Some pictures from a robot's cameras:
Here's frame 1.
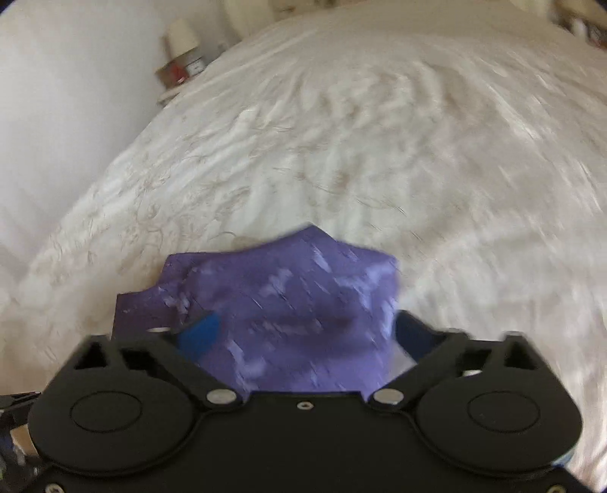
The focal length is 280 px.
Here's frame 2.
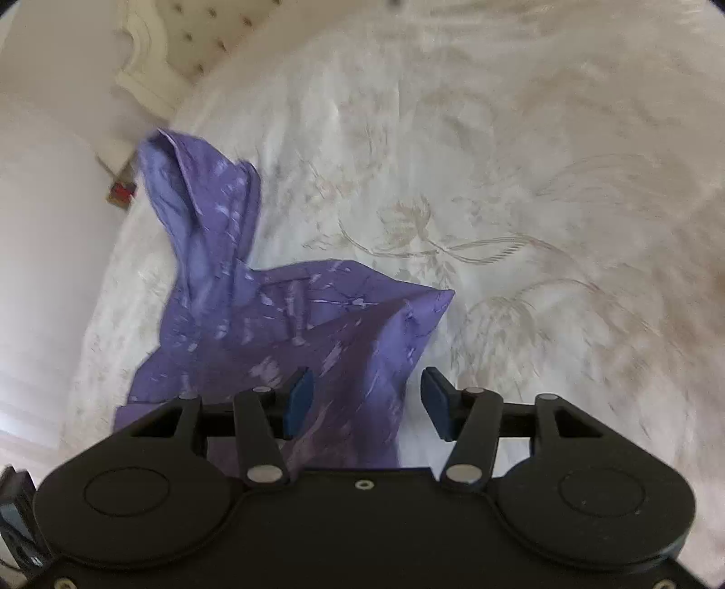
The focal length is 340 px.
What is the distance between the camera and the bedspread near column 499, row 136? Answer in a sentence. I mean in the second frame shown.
The estimated depth of the bedspread near column 499, row 136 from the camera is 20.1 cm.
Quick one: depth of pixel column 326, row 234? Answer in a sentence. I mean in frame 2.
The distance between the lens and pixel column 326, row 234 is 27.1 cm.
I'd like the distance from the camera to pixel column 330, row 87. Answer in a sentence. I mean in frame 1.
From where the picture was taken, pixel column 330, row 87 is about 51.3 cm away.
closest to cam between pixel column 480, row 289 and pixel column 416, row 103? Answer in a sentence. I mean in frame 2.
Of pixel column 480, row 289 and pixel column 416, row 103, nearest the camera position is pixel column 480, row 289.
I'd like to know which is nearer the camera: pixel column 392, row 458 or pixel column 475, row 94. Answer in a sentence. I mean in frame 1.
Comparing pixel column 392, row 458 with pixel column 475, row 94, the nearer to the camera is pixel column 392, row 458.
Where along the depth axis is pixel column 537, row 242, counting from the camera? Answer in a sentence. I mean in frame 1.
Relative to the camera, pixel column 537, row 242 sits at a depth of 20.2 cm.
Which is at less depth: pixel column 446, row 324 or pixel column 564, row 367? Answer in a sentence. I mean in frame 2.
In the depth comparison of pixel column 446, row 324 and pixel column 564, row 367, the closer one is pixel column 564, row 367.
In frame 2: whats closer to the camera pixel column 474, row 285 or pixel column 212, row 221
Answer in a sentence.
Of pixel column 212, row 221 and pixel column 474, row 285, the one nearer the lens is pixel column 474, row 285.
